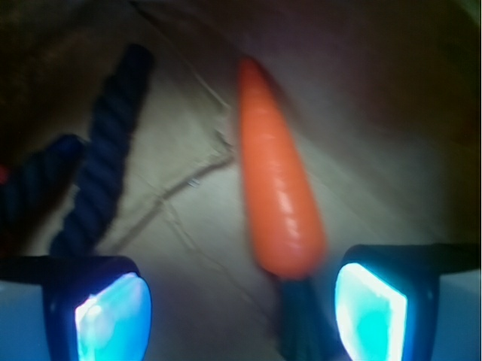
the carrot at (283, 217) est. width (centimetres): 2.4
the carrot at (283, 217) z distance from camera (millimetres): 94
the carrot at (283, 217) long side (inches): 3.7
